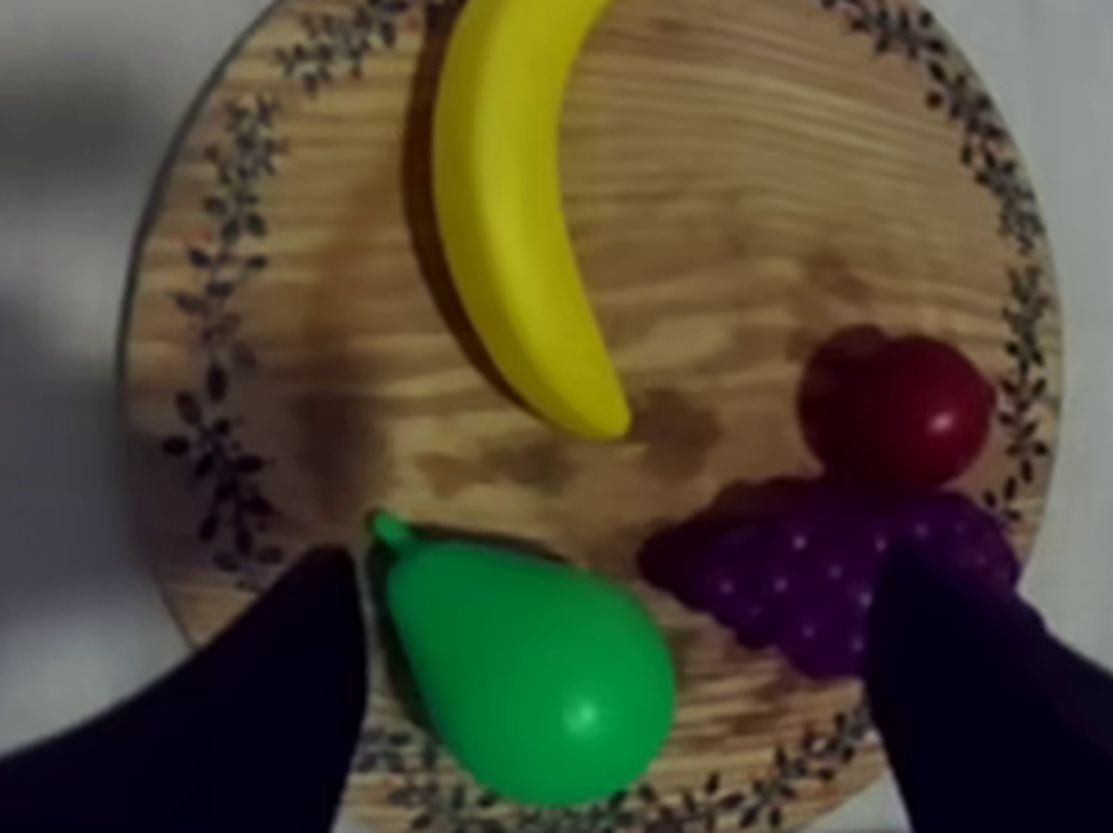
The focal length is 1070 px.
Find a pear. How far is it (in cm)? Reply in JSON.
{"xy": [522, 672], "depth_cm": 25.9}
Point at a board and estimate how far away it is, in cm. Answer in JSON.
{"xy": [234, 272], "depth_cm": 27.2}
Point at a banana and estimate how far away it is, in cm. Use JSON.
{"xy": [508, 190], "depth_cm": 26.8}
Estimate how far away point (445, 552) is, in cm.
28.5
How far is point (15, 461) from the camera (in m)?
0.260
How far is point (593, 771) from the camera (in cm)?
26.0
